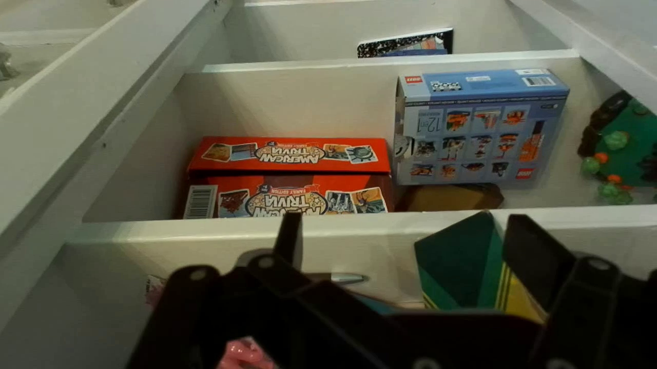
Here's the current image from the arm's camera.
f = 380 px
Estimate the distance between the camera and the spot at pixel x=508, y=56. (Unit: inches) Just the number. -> 18.6
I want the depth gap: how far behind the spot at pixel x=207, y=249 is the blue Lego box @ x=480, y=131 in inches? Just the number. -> 7.5
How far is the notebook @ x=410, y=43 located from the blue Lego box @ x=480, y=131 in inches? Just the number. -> 13.2
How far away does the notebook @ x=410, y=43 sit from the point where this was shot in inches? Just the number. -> 28.4
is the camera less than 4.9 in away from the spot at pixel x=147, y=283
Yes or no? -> No
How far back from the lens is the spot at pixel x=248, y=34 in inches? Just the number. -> 28.5
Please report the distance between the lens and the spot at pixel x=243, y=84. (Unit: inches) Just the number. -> 19.3
